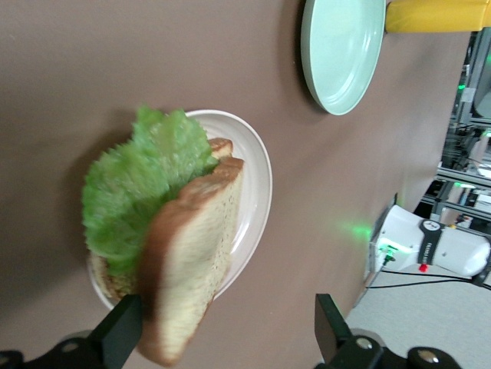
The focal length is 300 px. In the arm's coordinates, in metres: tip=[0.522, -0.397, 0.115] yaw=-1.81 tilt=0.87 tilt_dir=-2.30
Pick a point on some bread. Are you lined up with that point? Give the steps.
Bread: at (185, 263)
Spot straight below the gripper: (203, 281)
Error right in the image: about -0.012 m
Error up in the image: about 0.023 m
Image right, in the arm's axes = (cos(yaw), sin(yaw)) = (cos(-1.81), sin(-1.81)) = (-0.237, -0.972)
Image up, in the arm's axes = (-sin(yaw), cos(yaw)) = (0.972, -0.237)
Move = error right * image right + error up * image up = -0.012 * (-0.237, -0.972) + 0.023 * (0.972, -0.237) = (0.025, 0.006) m
New position = tip + move = (0.522, -0.397) + (0.025, 0.006) = (0.547, -0.391) m
Length of the move = sqrt(0.025^2 + 0.006^2) = 0.026 m
Lined up (within 0.02 m)? 0.026 >= 0.02, so no
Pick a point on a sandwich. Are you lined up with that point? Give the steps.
Sandwich: at (161, 196)
Spot straight below the gripper: (203, 281)
Error right in the image: about 0.004 m
Error up in the image: about 0.042 m
Image right, in the arm's axes = (cos(yaw), sin(yaw)) = (cos(-1.81), sin(-1.81)) = (-0.237, -0.972)
Image up, in the arm's axes = (-sin(yaw), cos(yaw)) = (0.972, -0.237)
Move = error right * image right + error up * image up = 0.004 * (-0.237, -0.972) + 0.042 * (0.972, -0.237) = (0.040, -0.014) m
New position = tip + move = (0.522, -0.397) + (0.040, -0.014) = (0.562, -0.411) m
Length of the move = sqrt(0.040^2 + (-0.014)^2) = 0.042 m
Lined up (within 0.02 m)? 0.042 >= 0.02, so no
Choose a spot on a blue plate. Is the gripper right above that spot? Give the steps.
Blue plate: at (341, 30)
Spot straight below the gripper: (203, 281)
Error right in the image: about 0.328 m
Error up in the image: about 0.141 m
Image right, in the arm's axes = (cos(yaw), sin(yaw)) = (cos(-1.81), sin(-1.81)) = (-0.237, -0.972)
Image up, in the arm's axes = (-sin(yaw), cos(yaw)) = (0.972, -0.237)
Move = error right * image right + error up * image up = 0.328 * (-0.237, -0.972) + 0.141 * (0.972, -0.237) = (0.059, -0.352) m
New position = tip + move = (0.522, -0.397) + (0.059, -0.352) = (0.581, -0.749) m
Length of the move = sqrt(0.059^2 + (-0.352)^2) = 0.357 m
Lined up (within 0.02 m)? 0.357 >= 0.02, so no
